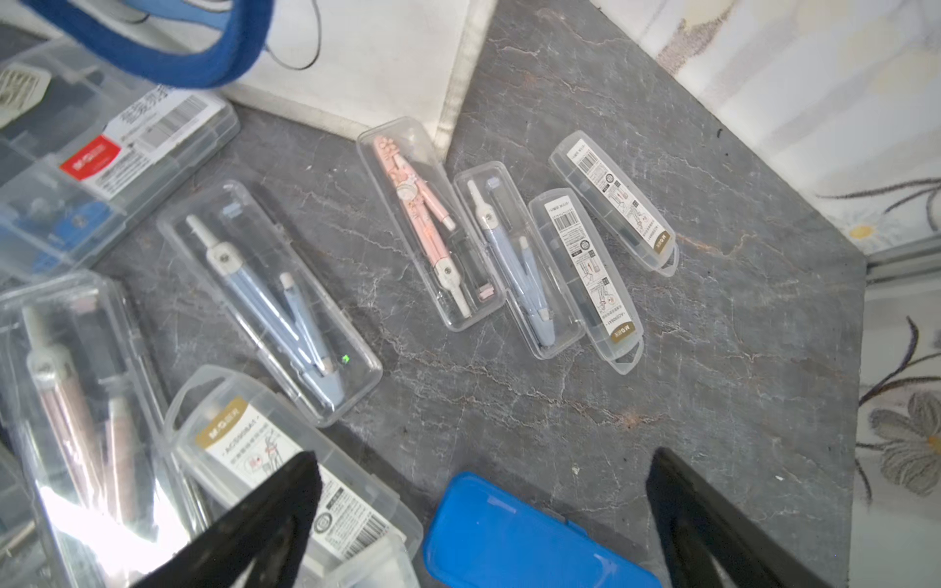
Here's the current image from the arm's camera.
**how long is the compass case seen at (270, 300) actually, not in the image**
149 mm.

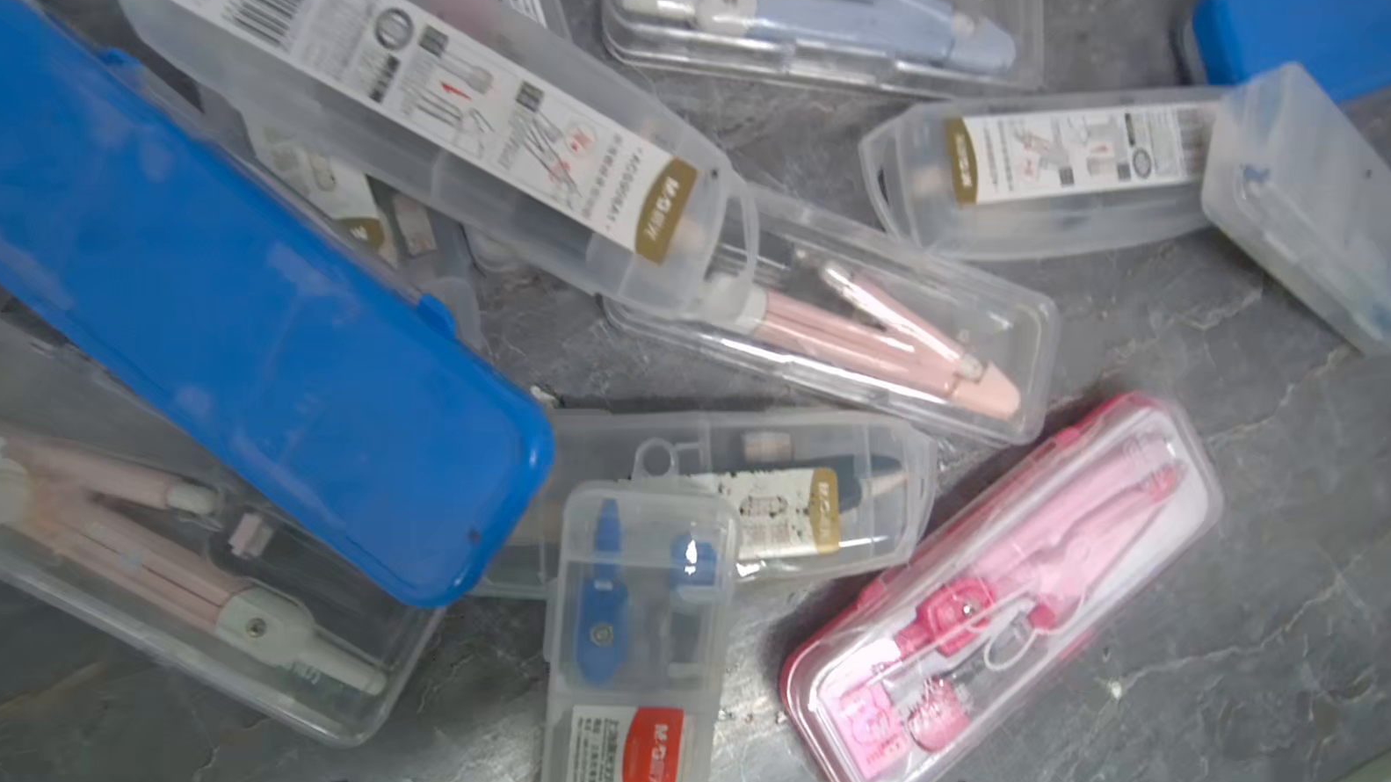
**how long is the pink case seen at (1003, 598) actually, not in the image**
158 mm.

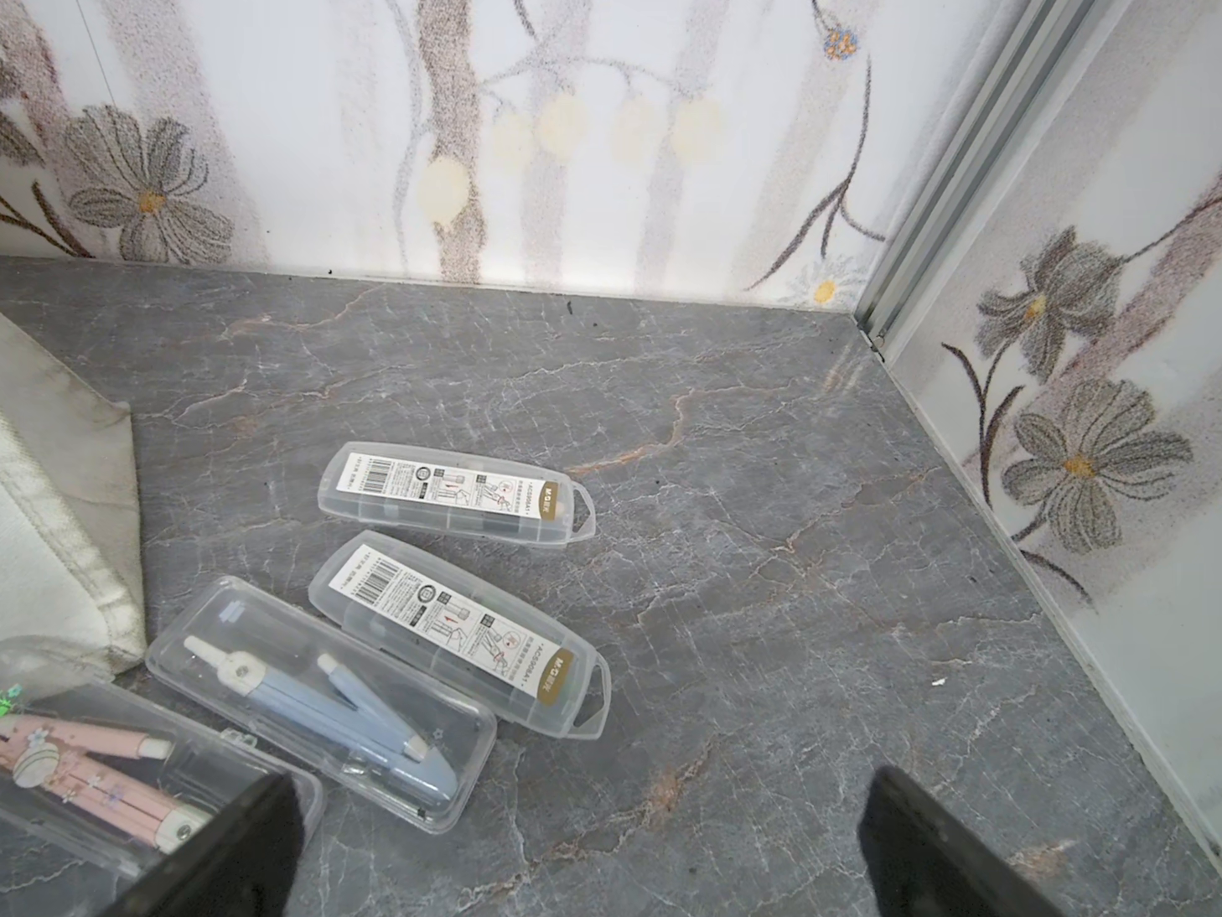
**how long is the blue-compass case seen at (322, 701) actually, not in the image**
145 mm.

